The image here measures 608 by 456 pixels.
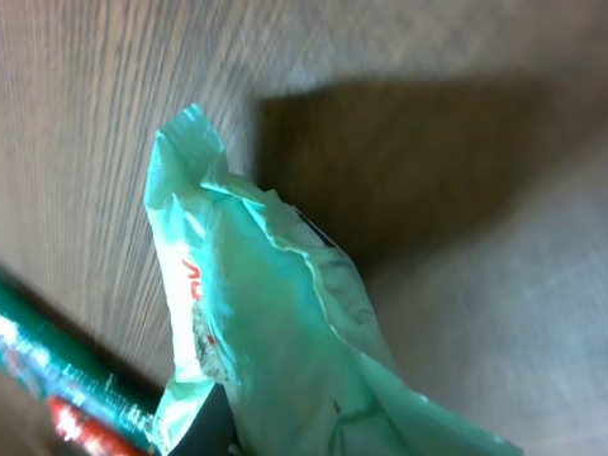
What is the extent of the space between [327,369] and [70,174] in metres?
0.118

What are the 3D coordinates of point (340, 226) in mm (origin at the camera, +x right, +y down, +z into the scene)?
(8, 0, 93)

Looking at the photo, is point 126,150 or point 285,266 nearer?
point 285,266

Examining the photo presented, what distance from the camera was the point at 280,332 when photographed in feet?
0.232

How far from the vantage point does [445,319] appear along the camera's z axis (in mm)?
92

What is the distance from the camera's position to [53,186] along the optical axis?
149mm

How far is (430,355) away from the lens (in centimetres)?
10.0

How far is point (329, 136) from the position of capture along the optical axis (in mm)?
82

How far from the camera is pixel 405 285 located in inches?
3.65

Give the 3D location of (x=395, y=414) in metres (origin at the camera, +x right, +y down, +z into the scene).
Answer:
(0.014, 0.029, 0.064)

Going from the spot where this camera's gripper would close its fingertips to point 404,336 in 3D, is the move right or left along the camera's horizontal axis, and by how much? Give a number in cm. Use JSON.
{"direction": "right", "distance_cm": 2.9}

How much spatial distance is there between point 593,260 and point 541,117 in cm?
2.7

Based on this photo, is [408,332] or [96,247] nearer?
[408,332]

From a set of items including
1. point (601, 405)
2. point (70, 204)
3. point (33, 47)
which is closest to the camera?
point (601, 405)

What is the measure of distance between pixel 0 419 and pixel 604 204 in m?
0.859

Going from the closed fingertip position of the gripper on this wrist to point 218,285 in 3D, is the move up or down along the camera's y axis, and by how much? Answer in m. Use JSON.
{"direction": "up", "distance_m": 0.024}

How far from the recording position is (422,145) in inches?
2.93

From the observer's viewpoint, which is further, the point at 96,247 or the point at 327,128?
the point at 96,247

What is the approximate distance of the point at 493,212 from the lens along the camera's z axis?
2.94 inches

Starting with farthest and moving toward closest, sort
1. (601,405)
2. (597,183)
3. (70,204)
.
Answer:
(70,204)
(601,405)
(597,183)

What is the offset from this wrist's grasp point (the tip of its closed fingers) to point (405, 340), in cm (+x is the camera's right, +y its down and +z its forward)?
(3.0, -0.7, 0.7)

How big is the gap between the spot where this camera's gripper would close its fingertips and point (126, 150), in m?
0.077

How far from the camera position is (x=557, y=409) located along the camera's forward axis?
90mm

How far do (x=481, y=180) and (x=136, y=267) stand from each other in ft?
0.404

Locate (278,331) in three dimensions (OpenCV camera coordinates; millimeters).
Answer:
(-5, 18, 71)

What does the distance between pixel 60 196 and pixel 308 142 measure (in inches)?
4.47

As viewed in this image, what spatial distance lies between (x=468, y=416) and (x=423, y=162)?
69 millimetres
